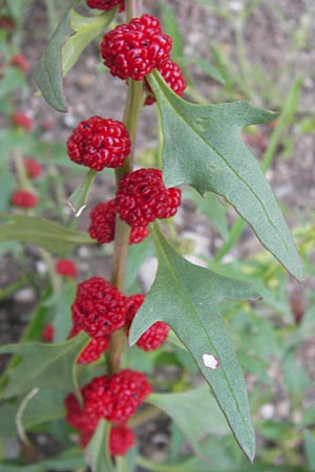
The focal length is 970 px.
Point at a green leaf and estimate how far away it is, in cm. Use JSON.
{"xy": [201, 329], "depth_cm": 14.9}
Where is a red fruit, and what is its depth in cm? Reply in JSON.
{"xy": [108, 407], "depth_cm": 17.9}
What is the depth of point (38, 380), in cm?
18.1
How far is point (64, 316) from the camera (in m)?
0.206
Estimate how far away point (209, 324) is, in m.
0.149
